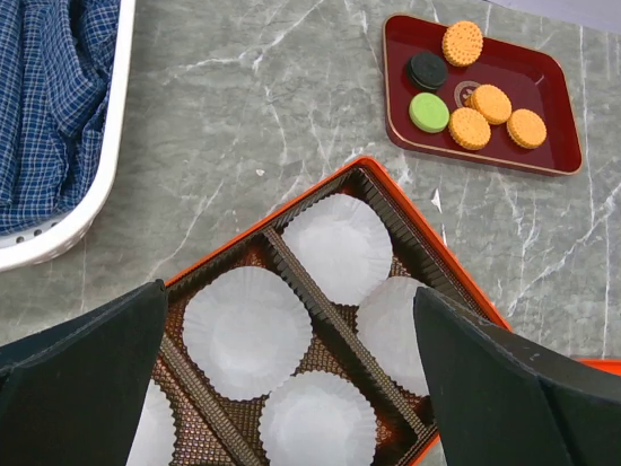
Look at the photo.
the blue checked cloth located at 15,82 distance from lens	32 cm
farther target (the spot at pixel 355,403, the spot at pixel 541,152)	The spot at pixel 541,152
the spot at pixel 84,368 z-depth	10 cm
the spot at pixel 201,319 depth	32 cm
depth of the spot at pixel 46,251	24 cm
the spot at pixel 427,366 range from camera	13 cm
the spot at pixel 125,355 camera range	12 cm
